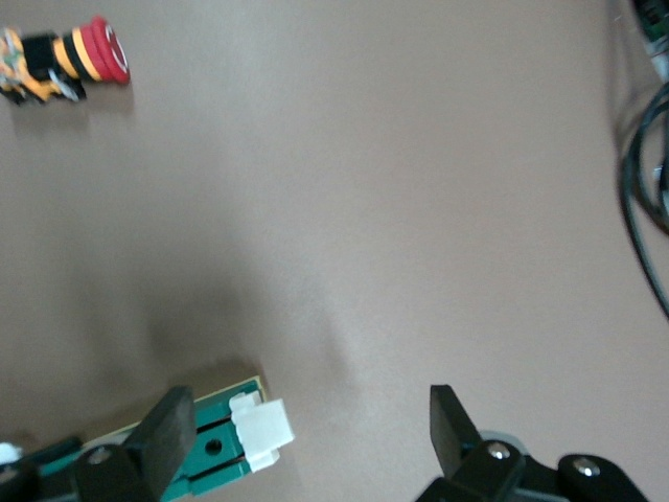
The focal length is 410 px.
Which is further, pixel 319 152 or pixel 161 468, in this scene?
pixel 319 152

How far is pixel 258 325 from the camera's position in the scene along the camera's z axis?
27.0cm

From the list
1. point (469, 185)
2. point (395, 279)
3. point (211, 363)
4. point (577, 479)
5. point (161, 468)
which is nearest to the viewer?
point (577, 479)

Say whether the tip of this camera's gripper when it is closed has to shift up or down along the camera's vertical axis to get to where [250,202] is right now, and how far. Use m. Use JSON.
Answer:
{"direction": "up", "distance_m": 0.095}

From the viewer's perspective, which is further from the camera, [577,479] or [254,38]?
[254,38]

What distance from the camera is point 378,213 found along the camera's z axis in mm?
295

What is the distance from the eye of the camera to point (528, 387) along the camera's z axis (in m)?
0.293

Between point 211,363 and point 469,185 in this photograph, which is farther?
point 469,185

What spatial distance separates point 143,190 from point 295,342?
0.474ft

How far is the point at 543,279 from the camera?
308 mm

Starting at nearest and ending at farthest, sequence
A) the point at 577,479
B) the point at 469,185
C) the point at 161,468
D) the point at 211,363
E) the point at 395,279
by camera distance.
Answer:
1. the point at 577,479
2. the point at 161,468
3. the point at 211,363
4. the point at 395,279
5. the point at 469,185

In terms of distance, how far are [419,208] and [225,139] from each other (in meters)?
0.149

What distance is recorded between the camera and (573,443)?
29.2 centimetres

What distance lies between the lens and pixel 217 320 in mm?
266

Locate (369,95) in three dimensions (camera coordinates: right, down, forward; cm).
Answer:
(2.5, -12.0, 30.9)

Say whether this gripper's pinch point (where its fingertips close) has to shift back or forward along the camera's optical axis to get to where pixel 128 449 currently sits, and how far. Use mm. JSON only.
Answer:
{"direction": "back", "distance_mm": 50}

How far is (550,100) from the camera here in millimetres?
334

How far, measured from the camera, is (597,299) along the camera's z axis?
0.312 m

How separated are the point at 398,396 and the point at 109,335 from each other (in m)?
0.194

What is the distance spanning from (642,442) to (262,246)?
31.6cm

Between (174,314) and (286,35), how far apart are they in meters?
0.221

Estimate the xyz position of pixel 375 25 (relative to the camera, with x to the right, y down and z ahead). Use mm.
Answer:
(31, -180, 319)

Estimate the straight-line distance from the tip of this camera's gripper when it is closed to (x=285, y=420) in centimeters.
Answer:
6.2

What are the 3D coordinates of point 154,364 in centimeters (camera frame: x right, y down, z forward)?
(-11.6, 7.1, 25.6)

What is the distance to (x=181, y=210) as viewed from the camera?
0.273 m

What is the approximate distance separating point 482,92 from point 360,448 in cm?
28.4

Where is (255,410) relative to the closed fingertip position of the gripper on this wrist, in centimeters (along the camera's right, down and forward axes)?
(-3.3, 2.5, 5.1)
